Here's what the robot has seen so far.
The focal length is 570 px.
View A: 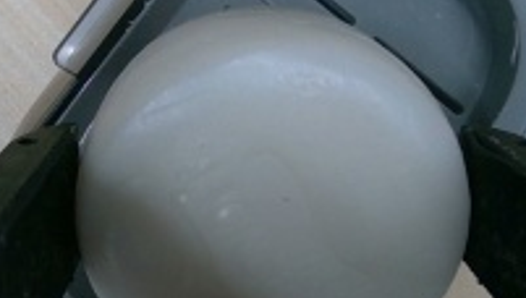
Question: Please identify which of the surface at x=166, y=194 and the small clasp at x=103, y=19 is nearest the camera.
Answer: the surface at x=166, y=194

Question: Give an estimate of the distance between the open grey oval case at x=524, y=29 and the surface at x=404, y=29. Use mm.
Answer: 25 millimetres

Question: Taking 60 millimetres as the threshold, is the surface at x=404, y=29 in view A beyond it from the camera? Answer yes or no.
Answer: yes

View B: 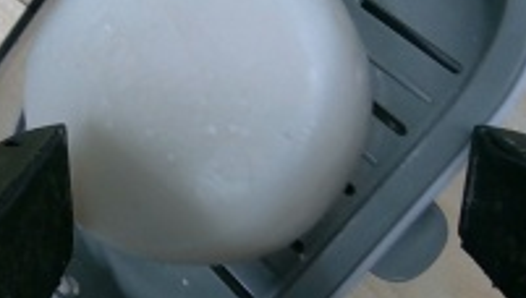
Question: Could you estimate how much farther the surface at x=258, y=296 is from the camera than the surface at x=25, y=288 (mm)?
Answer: 58 millimetres

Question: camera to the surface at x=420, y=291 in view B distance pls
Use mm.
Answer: 173 millimetres

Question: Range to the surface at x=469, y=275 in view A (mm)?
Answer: 181 millimetres

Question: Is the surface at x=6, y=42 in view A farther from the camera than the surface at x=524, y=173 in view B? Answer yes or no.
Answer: yes

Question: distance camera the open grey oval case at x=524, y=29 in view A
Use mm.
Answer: 117 millimetres

